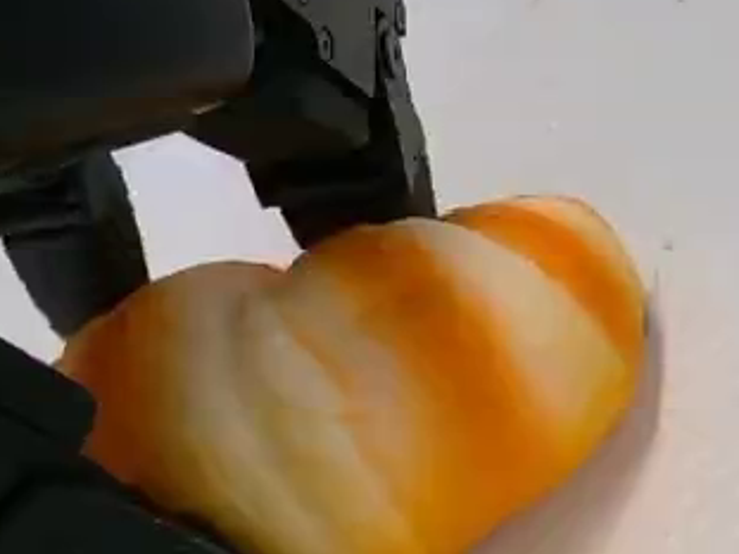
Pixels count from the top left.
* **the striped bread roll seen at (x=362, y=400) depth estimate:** 13 cm
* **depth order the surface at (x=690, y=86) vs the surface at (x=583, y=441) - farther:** the surface at (x=690, y=86)
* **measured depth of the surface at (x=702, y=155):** 20 cm
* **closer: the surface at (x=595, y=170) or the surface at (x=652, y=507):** the surface at (x=652, y=507)
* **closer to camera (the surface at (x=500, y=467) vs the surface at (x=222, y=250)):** the surface at (x=500, y=467)
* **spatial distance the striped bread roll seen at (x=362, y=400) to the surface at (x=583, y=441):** 4 cm
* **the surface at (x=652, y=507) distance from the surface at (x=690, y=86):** 12 cm
